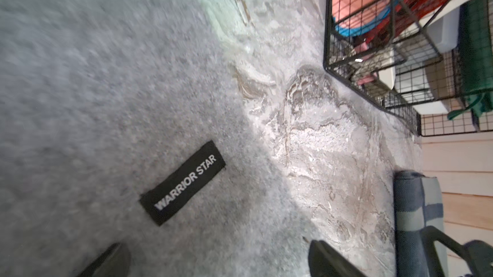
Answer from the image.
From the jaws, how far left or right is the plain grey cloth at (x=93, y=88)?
left by 77 mm

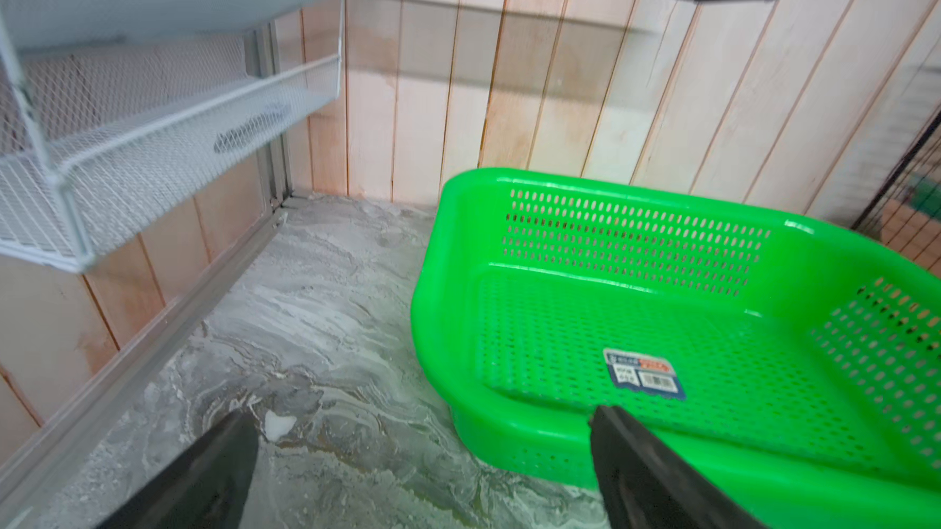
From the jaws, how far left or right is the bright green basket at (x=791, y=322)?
right by 334 mm

